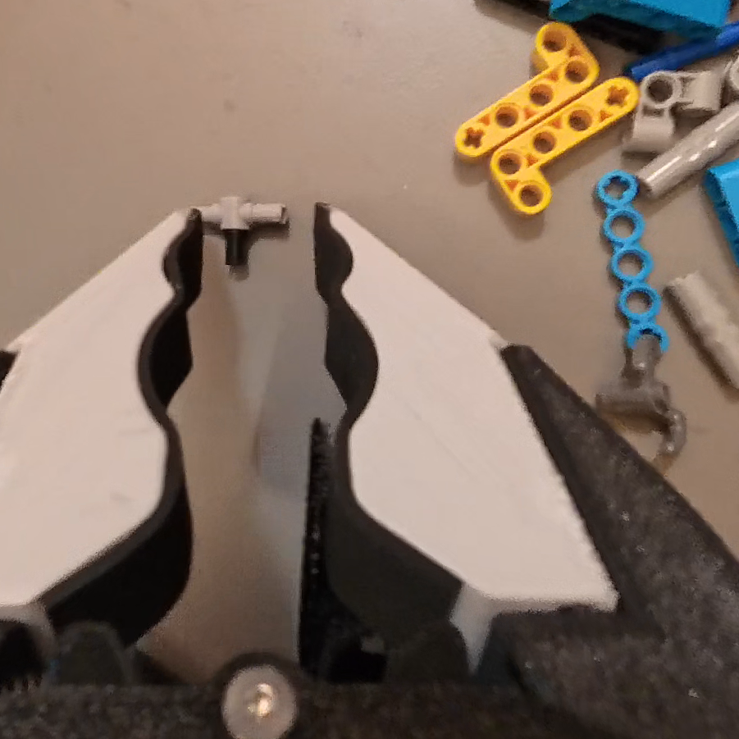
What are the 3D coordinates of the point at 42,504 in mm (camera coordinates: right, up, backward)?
(-36, -14, -70)

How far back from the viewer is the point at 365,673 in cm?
15.8

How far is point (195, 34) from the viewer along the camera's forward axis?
0.489 feet

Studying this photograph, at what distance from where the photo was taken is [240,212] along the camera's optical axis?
14.6 centimetres

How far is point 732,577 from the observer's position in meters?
0.07

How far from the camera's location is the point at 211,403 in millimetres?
159

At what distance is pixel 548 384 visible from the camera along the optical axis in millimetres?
93

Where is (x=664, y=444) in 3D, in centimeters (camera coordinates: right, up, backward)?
(5.6, -1.3, -14.5)

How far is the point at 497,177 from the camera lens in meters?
0.14

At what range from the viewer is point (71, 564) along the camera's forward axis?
0.07 m

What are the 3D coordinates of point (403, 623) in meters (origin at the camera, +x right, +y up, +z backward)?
(0.002, -0.026, -0.077)

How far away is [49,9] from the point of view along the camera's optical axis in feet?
0.49
